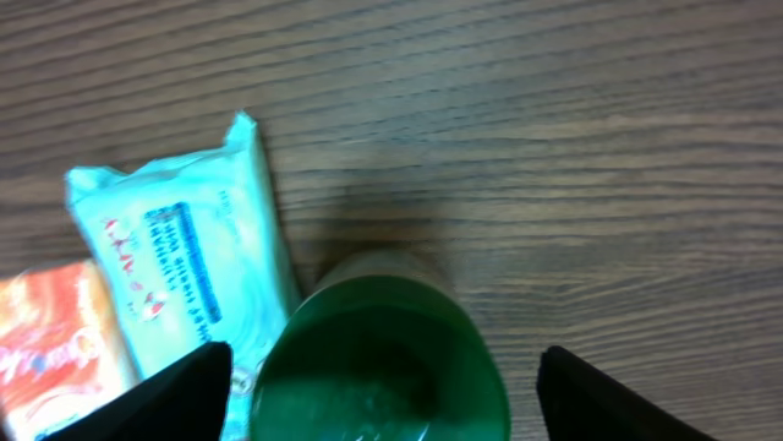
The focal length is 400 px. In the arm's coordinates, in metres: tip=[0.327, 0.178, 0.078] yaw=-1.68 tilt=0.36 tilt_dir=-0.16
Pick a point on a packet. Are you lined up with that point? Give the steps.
Packet: pixel (178, 222)
Spot straight below the gripper: (387, 364)
Gap right in the picture: about -0.082 m
Gap up in the picture: about 0.029 m
Picture right, in the arm's axes = (cos(yaw), sin(yaw)) = (cos(-1.68), sin(-1.68)) = (-0.109, -0.994)
Picture up, in the arm's axes = (-sin(yaw), cos(yaw)) = (0.994, -0.109)
Move = gap right * picture right + gap up * picture up = -0.082 * (-0.109, -0.994) + 0.029 * (0.994, -0.109) = (0.038, 0.078) m
Target = tip + move = (0.327, 0.178) + (0.038, 0.078) = (0.365, 0.256) m
Distance to move = sqrt(0.038^2 + 0.078^2) = 0.087 m
Lined up (within 0.02 m)? 0.087 >= 0.02, so no
